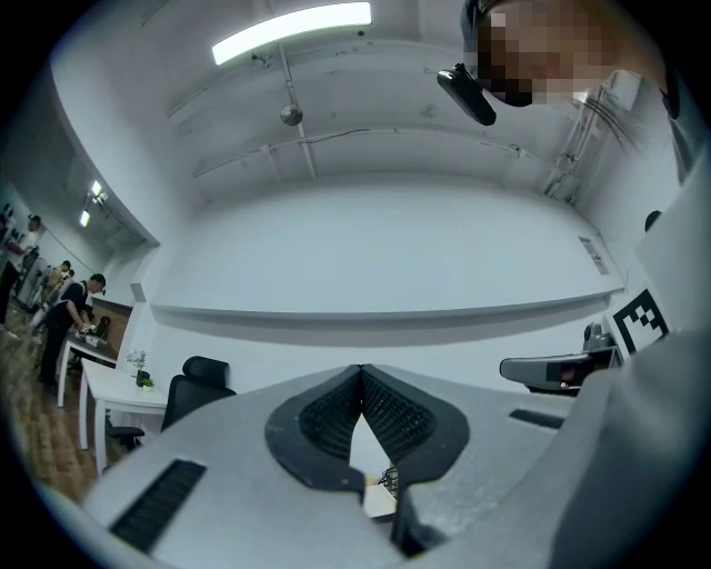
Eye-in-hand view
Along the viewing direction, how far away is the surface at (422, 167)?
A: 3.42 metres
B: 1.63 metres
B
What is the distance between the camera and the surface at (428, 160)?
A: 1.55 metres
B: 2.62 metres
A
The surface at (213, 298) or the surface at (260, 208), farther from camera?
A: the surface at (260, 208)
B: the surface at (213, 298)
A
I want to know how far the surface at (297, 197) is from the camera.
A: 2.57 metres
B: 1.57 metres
B
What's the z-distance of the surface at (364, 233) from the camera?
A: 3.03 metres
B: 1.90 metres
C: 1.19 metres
C
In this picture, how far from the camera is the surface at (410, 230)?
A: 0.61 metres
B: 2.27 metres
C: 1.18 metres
C
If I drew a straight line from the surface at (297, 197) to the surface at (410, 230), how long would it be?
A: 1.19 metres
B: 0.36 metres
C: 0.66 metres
A
